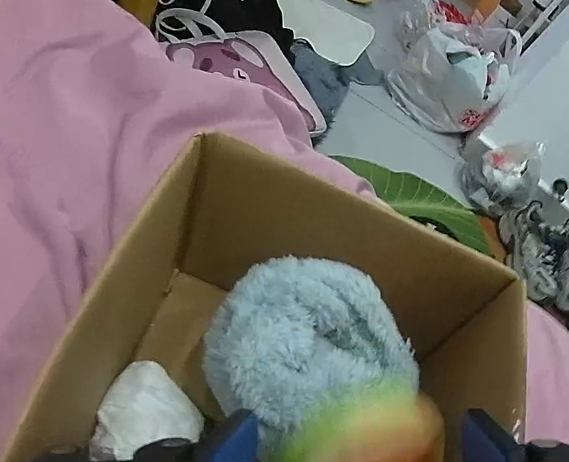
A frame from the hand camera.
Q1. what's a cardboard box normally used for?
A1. it's for storing, packing or shipping things.

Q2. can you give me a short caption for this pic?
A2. fluffy pale-blue bundle in an open box

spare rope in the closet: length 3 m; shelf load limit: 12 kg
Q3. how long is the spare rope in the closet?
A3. the spare rope is 3 m long.

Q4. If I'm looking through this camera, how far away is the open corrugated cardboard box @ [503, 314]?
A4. The range from the camera to the open corrugated cardboard box @ [503, 314] is 203 millimetres.

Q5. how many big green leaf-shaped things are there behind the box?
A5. there's one.

